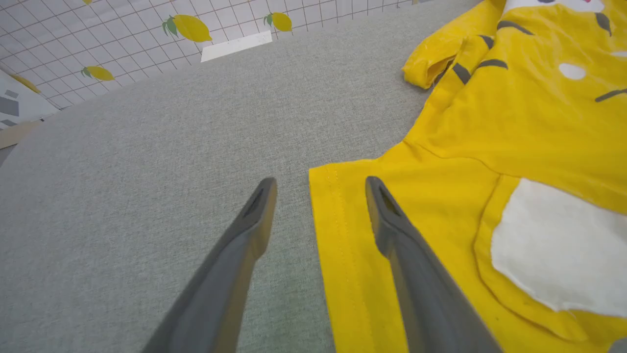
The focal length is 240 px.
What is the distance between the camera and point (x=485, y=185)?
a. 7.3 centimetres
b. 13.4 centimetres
b

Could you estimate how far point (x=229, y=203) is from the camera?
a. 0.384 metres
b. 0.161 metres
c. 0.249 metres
b

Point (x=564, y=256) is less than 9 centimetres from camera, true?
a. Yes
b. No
b

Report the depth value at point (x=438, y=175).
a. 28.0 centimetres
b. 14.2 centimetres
b

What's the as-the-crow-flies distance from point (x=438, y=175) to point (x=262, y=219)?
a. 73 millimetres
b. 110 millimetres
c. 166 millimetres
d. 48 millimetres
b

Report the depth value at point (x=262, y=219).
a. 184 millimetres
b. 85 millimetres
b

